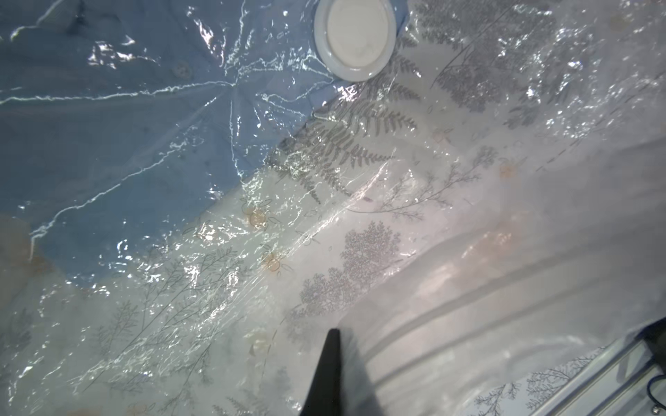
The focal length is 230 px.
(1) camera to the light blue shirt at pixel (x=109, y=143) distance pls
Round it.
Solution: About 17 cm
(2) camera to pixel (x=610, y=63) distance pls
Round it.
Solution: About 19 cm
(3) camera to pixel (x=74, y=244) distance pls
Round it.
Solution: About 17 cm
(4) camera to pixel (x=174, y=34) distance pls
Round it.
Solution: About 16 cm
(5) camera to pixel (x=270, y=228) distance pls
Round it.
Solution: About 18 cm
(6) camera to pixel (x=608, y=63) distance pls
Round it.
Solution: About 19 cm
